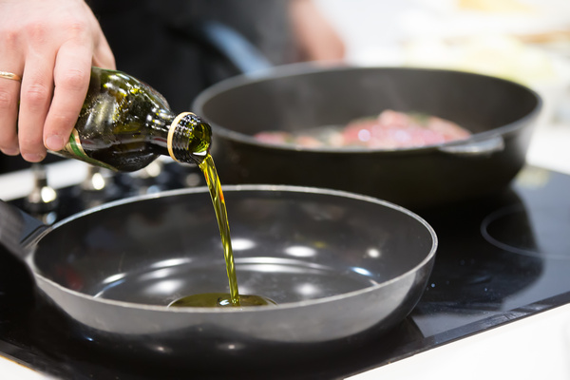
Please give distance of the spot at pixel (x=487, y=161) from the glass olive oil bottle at (x=133, y=126). Tell me briefly.
About 11.2 inches apart.

Please give distance of the spot at pixel (x=94, y=284) from the spot at pixel (x=353, y=218). Tell me briefly.
About 7.6 inches apart.

Find the distance between the glass olive oil bottle at (x=133, y=126) and the camera. Tell me briefly.
Roughly 29.2 inches from the viewpoint.

How far from the camera would you say the spot at pixel (x=84, y=263) is? Tell me briefly.
Looks like 30.2 inches.

Need depth of the spot at pixel (x=487, y=161) from the camera. Tell me briefly.
Around 33.6 inches.

